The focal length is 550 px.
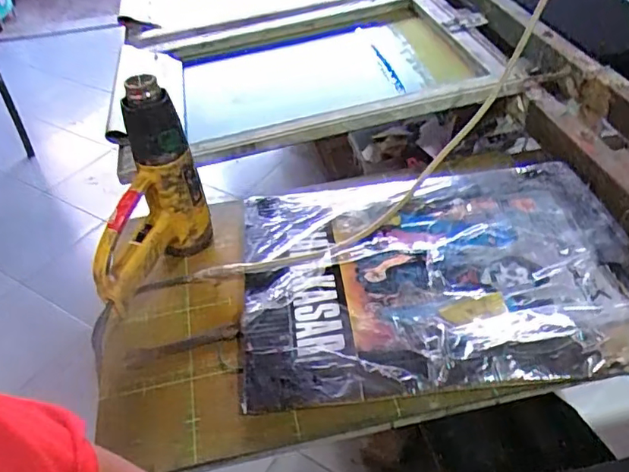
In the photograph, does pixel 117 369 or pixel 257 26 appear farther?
pixel 257 26

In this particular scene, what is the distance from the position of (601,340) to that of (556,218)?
203mm

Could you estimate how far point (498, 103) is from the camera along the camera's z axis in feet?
3.108

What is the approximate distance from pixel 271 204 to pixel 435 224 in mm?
228

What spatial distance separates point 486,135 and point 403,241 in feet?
1.427

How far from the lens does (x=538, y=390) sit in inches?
21.91

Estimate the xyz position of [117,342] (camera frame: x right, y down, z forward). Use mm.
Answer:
(-231, 125, 642)

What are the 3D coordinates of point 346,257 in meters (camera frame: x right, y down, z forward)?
(0.040, 0.027, 0.684)

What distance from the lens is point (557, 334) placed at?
1.790 ft

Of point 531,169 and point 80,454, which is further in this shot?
point 531,169

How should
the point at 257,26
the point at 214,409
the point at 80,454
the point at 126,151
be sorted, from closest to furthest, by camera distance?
the point at 80,454 < the point at 214,409 < the point at 126,151 < the point at 257,26

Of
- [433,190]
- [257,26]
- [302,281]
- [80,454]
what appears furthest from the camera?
[257,26]

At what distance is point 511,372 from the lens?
0.553 meters

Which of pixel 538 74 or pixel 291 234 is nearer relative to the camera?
pixel 291 234

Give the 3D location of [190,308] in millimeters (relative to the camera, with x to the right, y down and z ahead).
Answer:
(-150, 88, 664)

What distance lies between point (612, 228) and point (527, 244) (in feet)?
0.344

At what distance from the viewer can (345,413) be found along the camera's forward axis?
54.4 cm

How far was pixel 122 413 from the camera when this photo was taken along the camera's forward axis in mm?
565

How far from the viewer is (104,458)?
0.355 m

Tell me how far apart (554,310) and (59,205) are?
218.3 cm

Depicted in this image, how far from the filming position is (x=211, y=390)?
578 mm

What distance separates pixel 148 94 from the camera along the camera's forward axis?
1.936 ft

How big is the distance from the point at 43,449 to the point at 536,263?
0.554m
